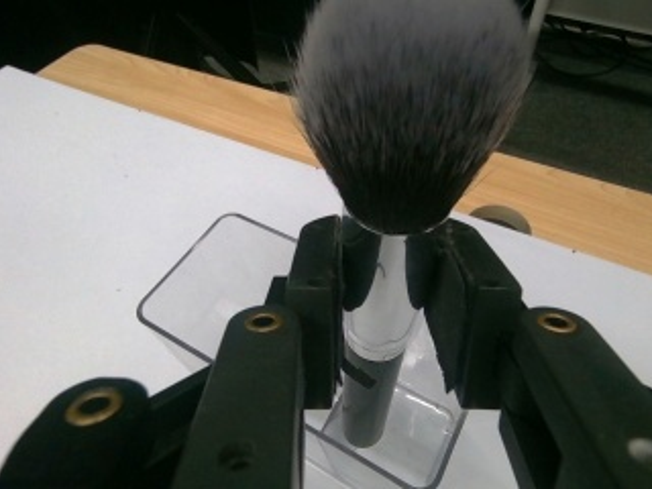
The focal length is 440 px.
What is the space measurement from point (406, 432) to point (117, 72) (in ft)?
1.633

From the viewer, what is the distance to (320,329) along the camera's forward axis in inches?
3.09

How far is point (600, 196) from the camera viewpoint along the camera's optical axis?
1.130 ft

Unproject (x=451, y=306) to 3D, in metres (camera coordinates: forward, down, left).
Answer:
(0.084, 0.012, -0.024)

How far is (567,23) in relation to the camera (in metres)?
1.524

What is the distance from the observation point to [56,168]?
1.293ft

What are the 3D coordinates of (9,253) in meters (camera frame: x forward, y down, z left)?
(0.339, 0.007, 0.234)

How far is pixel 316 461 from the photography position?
0.220 meters

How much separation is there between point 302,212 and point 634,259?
0.806 feet

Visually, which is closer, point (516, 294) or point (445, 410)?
point (516, 294)

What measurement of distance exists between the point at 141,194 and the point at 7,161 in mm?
143

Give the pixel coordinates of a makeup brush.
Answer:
(398, 133)

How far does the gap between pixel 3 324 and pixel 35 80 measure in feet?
0.997

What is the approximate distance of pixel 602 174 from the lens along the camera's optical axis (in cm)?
126.5

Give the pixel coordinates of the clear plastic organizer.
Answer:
(208, 265)

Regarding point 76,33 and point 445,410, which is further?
point 76,33

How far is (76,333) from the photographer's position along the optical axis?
293 millimetres

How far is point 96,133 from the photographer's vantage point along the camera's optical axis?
0.418m

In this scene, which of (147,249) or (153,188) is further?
(153,188)
